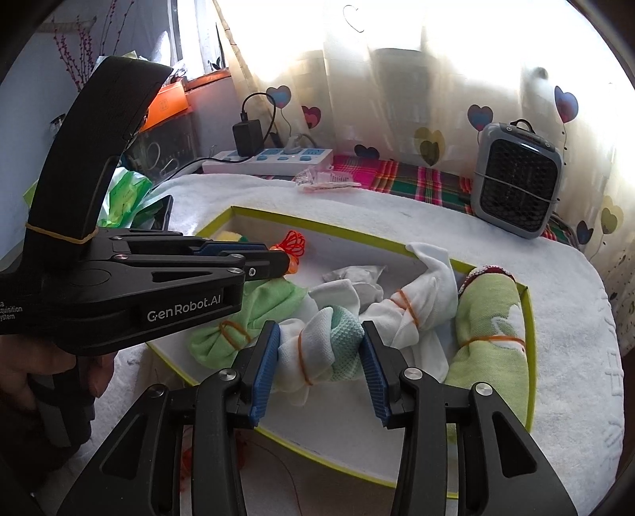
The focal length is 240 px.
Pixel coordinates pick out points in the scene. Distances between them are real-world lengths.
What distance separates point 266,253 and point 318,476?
0.454 feet

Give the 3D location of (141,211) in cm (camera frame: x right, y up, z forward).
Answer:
(-27.4, 8.6, 30.7)

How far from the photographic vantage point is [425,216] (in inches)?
10.51

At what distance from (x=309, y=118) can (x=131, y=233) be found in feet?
1.325

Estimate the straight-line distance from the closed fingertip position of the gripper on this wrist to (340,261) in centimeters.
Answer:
8.5

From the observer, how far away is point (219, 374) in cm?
7.5

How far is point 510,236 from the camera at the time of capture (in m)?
0.230

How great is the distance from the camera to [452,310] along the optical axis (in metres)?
0.141

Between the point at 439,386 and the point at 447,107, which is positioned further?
the point at 447,107

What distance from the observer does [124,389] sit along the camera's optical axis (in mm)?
133

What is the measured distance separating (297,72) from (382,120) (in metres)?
0.183

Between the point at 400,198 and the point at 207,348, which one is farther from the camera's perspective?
the point at 400,198

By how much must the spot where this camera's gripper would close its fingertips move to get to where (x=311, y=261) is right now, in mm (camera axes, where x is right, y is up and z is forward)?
(-5, 40, 79)

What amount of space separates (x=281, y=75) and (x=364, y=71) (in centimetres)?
14.9

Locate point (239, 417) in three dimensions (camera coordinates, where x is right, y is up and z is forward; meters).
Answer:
(-0.023, -0.046, 0.062)

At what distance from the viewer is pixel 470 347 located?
113mm

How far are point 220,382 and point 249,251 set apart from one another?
8.3 centimetres

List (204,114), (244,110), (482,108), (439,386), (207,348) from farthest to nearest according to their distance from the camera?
(204,114)
(244,110)
(482,108)
(207,348)
(439,386)

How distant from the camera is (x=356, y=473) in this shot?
7.6cm

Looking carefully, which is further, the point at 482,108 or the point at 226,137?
the point at 226,137

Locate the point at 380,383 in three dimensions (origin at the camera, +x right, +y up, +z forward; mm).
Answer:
(21, -39, 73)

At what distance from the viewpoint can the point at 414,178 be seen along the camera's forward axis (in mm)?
352

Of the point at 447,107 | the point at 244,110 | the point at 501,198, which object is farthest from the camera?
the point at 244,110

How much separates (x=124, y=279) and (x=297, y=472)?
0.129 meters

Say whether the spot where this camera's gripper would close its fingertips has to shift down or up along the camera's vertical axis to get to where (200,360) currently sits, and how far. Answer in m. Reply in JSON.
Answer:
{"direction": "down", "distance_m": 0.024}

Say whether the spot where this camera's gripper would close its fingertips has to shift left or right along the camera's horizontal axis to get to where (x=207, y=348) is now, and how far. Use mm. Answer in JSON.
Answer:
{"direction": "left", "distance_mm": 71}

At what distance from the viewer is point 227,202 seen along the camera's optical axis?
297 mm
